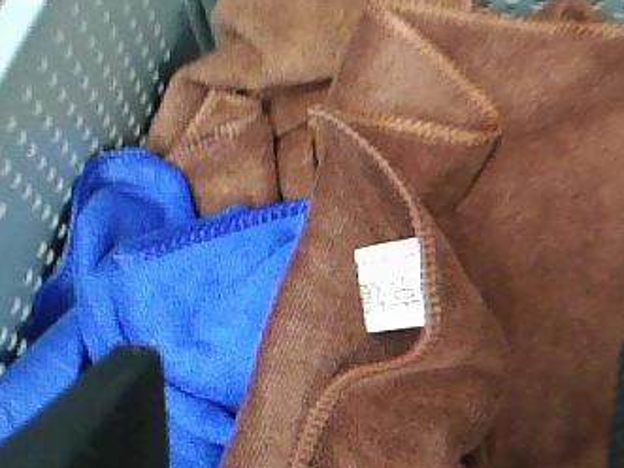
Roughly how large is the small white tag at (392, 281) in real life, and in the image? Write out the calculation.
Real span: about 2.5 cm
Edge pixels: (387, 242), (398, 328)
Span in the image = sqrt((398 - 387)^2 + (328 - 242)^2) = 87 px
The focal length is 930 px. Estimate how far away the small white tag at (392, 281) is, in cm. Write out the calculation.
Depth = focal length * real span / span in the image = 930 * 2.5 / 87 = 26.7 cm
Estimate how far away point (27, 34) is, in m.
0.261
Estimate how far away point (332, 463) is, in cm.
28.2
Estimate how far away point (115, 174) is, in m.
0.335
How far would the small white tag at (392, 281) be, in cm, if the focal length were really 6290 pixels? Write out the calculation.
Depth = focal length * real span / span in the image = 6290 * 2.5 / 87 = 180.7 cm
